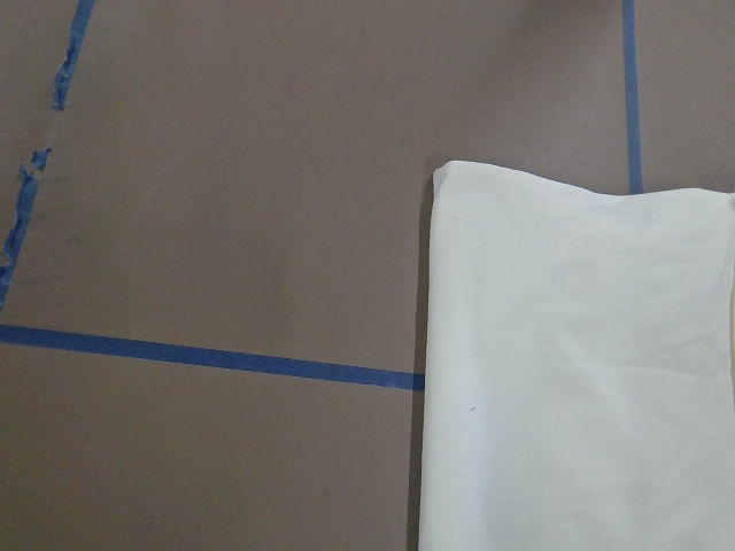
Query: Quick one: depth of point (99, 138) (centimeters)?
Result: about 33.6 cm
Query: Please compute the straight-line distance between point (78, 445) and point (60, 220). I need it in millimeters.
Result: about 132 mm
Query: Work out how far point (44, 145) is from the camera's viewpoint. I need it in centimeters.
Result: about 33.0 cm
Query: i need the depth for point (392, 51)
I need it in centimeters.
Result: about 38.3 cm
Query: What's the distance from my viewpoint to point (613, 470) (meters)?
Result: about 0.322 m
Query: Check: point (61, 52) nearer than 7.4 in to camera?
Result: no
